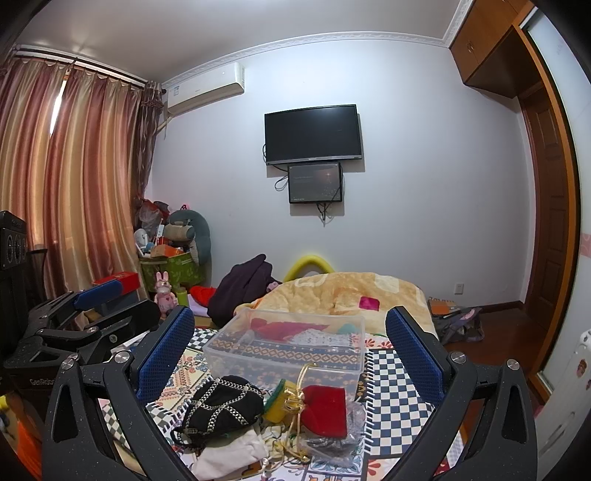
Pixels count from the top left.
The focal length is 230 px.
Q1. The point at (371, 405) and the point at (385, 156): which is further from the camera?
A1. The point at (385, 156)

Q2. Determine whether the point at (445, 172) is located at a distance greater than 2.5 metres from the camera. Return a boolean.
A2. False

Q3. Report the depth value at the point at (141, 268). Answer in meters. No need to be exact.
A3. About 1.7 metres

